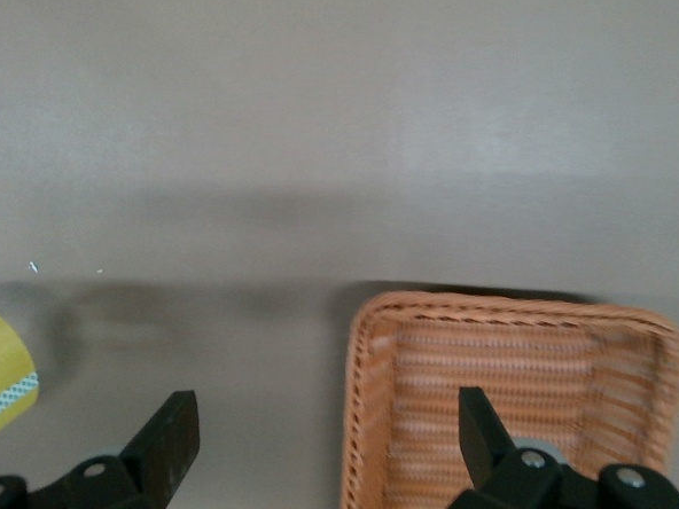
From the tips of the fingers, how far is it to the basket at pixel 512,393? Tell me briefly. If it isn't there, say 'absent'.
Around 0.281 m to the basket at pixel 512,393.

